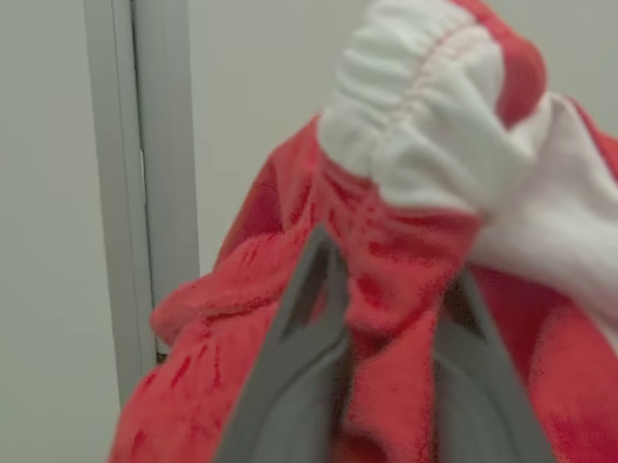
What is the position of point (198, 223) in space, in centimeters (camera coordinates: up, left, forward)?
(0.6, 8.4, 54.1)

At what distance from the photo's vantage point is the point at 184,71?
511 millimetres

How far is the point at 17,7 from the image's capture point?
0.455m

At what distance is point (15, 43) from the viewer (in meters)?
0.458

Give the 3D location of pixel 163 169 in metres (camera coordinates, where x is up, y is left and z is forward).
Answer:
(0.047, 0.107, 0.521)

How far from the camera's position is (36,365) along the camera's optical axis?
0.508 metres

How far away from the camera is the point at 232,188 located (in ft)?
1.792

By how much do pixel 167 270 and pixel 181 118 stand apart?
117 millimetres

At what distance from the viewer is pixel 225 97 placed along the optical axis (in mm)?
527

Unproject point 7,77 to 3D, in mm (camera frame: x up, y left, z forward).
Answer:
(101, 195, 460)

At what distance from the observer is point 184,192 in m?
0.532

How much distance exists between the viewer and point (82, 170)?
493 mm

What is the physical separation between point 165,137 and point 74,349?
167 millimetres

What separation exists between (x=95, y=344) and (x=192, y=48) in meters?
0.230

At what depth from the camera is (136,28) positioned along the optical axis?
492 mm
